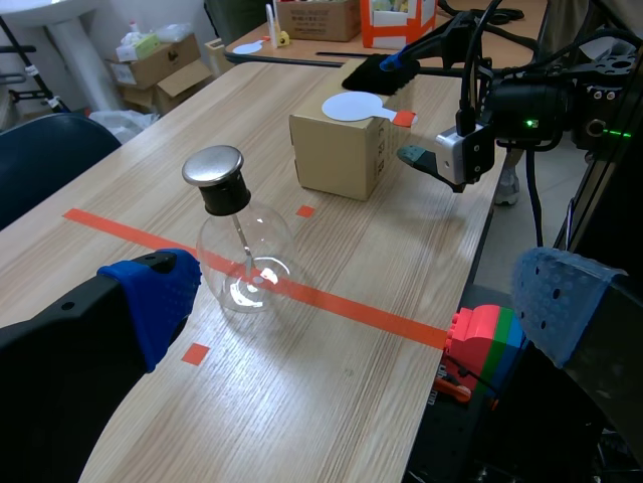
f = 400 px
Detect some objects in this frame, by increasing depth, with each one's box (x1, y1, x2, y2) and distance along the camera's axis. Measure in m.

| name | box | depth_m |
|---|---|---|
| clear glass bottle | [183, 146, 296, 312] | 0.356 |
| white paper disc | [323, 92, 383, 122] | 0.459 |
| brown cardboard box | [289, 60, 413, 200] | 0.463 |
| black brush | [342, 54, 420, 96] | 0.495 |
| dark blue chair | [0, 114, 121, 229] | 0.609 |
| orange and white box | [361, 0, 438, 50] | 0.792 |
| brown cardboard box | [276, 0, 361, 41] | 0.862 |
| white paper disc | [233, 40, 263, 54] | 0.932 |
| black tripod | [0, 16, 69, 113] | 1.703 |
| white pedestal sink | [0, 0, 121, 111] | 1.893 |
| white plastic bag | [89, 111, 159, 144] | 1.999 |
| brown cardboard box | [205, 39, 234, 78] | 2.040 |
| brown cardboard box | [110, 34, 200, 90] | 2.127 |
| brown cardboard box | [121, 60, 213, 115] | 2.138 |
| white plastic bag | [155, 23, 193, 43] | 2.158 |

